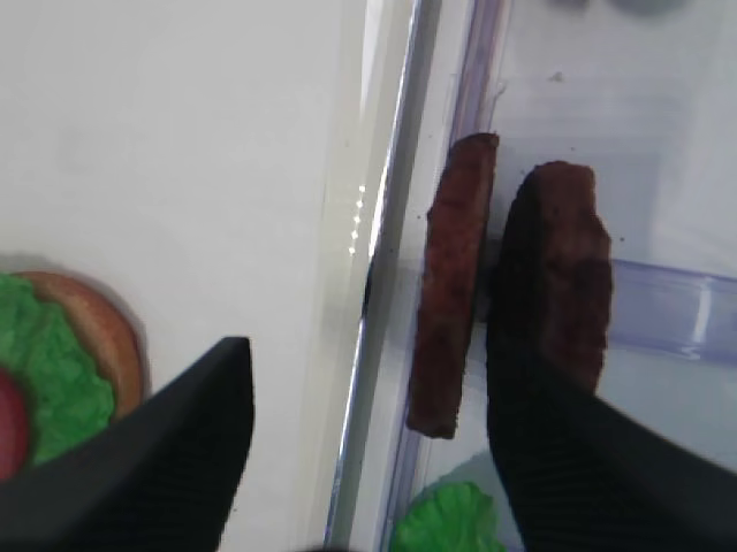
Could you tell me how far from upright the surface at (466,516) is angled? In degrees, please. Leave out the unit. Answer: 26
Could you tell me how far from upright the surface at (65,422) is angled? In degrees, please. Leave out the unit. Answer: 87
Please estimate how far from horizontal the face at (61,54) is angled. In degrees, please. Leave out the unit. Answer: 0
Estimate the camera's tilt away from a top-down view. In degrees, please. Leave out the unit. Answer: 9
